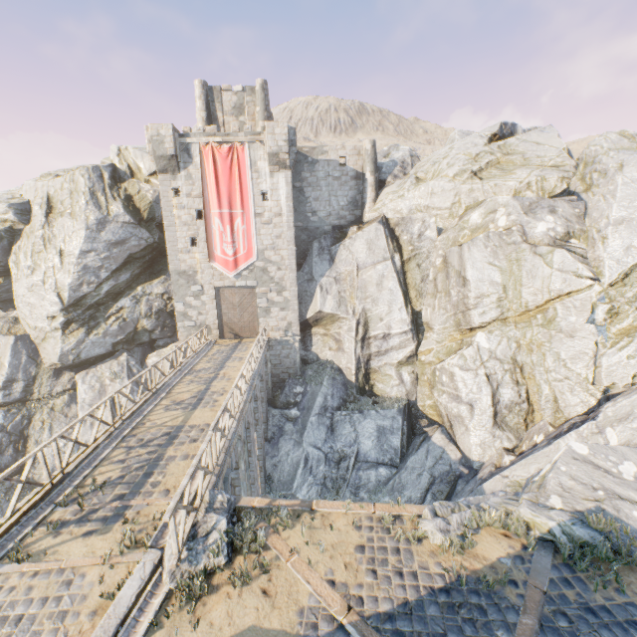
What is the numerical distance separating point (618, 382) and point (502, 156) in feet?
55.2

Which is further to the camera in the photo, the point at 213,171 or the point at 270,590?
the point at 213,171

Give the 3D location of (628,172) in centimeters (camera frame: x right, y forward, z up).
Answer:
(1421, 1459, 668)

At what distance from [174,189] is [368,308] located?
16.0 m

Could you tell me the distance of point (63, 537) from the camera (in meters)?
6.89

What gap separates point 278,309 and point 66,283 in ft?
47.7

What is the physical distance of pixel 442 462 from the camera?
1672 centimetres

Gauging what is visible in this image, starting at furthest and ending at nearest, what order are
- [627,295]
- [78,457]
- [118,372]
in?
[118,372] > [627,295] > [78,457]

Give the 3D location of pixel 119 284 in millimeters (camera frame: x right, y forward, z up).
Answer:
(-14524, 23297, 2512)

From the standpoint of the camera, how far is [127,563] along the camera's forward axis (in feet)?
20.7

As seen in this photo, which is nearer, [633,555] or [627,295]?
[633,555]

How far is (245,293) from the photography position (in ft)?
77.7

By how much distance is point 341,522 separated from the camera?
281 inches

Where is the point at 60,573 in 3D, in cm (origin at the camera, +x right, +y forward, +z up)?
(-501, 618, -496)

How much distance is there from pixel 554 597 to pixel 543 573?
0.42 meters

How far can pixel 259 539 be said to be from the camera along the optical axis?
6.71 metres

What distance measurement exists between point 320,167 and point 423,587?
25.6 m

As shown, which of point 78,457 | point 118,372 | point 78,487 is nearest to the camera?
point 78,487

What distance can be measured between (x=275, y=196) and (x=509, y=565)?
22085 mm

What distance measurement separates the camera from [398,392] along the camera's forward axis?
68.5 feet

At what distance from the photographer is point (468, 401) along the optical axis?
16609 mm

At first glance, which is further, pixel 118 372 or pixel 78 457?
pixel 118 372

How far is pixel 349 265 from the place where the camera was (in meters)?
24.2
